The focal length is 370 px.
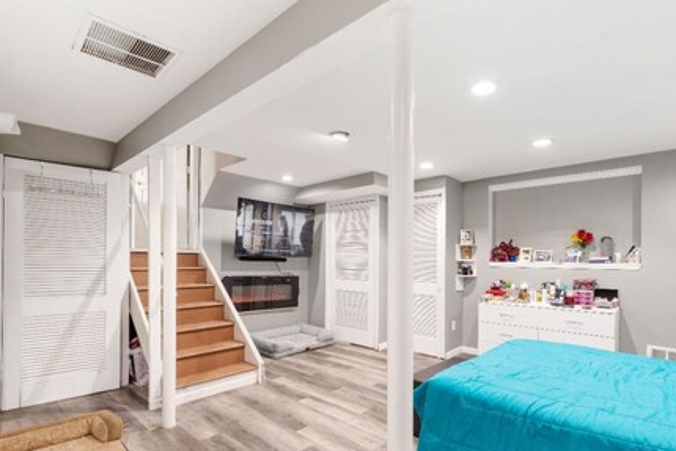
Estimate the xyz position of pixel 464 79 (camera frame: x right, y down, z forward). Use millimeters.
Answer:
(800, -891, 2346)

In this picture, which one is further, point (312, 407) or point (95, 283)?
point (95, 283)

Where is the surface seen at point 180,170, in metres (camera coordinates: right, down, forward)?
(-2.24, -0.74, 5.55)

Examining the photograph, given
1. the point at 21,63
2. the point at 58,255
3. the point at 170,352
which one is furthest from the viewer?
the point at 58,255

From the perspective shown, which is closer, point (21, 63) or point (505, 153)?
point (21, 63)

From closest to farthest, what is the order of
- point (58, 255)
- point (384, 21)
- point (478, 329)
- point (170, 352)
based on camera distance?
point (384, 21), point (170, 352), point (58, 255), point (478, 329)

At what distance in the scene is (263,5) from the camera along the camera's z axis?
6.00 ft

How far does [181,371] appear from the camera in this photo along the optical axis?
141 inches

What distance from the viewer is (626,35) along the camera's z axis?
72.8 inches

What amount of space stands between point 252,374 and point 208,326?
75 cm

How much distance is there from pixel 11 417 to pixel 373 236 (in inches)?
167

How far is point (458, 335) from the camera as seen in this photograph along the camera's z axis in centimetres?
494

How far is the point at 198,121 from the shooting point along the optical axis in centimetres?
256

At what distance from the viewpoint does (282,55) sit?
184 centimetres

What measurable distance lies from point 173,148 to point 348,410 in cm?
265

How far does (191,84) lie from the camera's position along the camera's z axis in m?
2.61

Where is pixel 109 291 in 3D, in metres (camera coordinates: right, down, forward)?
(-2.27, 0.69, 3.76)

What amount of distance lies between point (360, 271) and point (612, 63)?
4013 mm

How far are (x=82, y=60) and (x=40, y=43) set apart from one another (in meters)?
0.19

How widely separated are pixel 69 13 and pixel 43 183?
7.13ft

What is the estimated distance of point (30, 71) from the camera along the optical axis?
254cm

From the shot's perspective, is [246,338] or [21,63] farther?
[246,338]

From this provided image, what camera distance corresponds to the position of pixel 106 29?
208 cm
